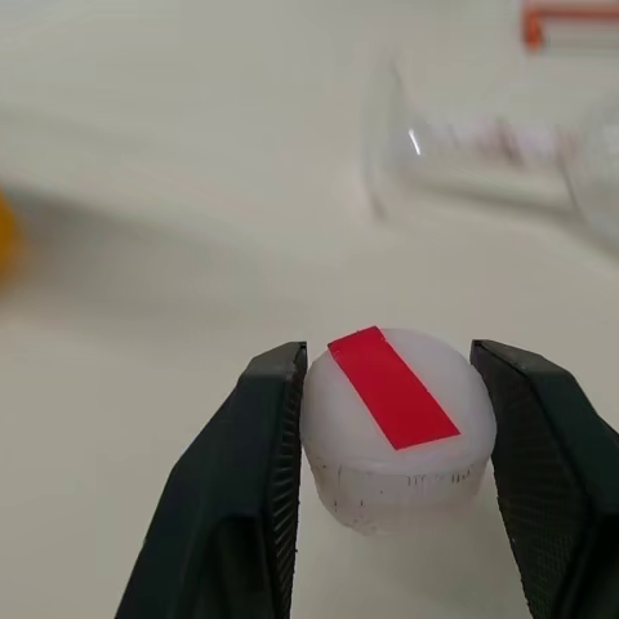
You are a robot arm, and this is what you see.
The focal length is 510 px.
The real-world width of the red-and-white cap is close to 3 cm.
